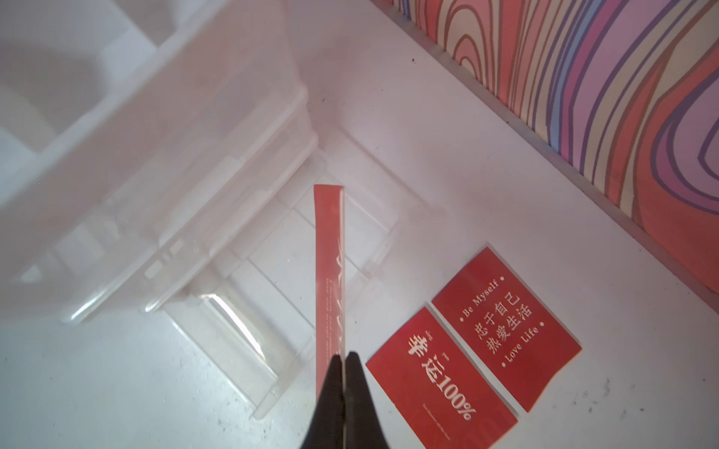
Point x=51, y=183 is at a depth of 4.5 inches.
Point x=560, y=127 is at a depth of 13.5 inches.
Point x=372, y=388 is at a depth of 11.2 inches.
